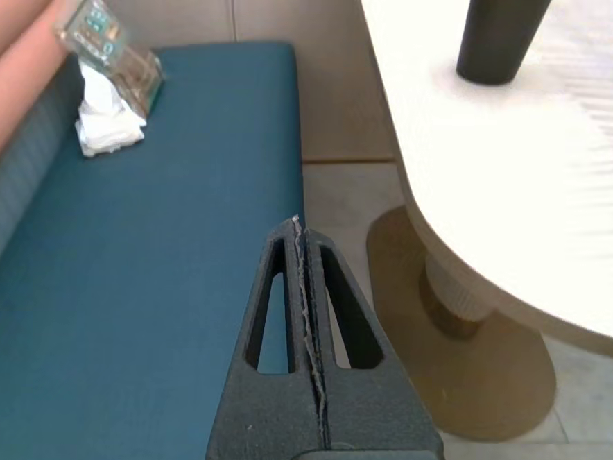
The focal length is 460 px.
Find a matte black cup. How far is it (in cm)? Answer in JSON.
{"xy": [502, 25], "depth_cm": 43.4}
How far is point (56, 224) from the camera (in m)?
0.794
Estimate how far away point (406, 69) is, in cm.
51.0
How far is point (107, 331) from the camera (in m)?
0.635
